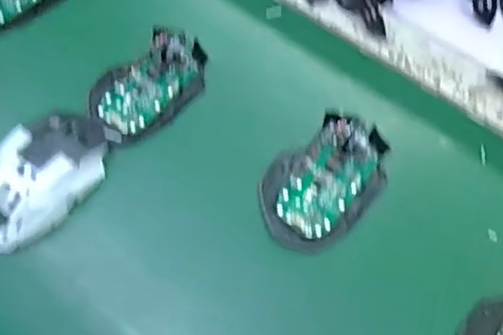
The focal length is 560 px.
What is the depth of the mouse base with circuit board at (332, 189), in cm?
43.4
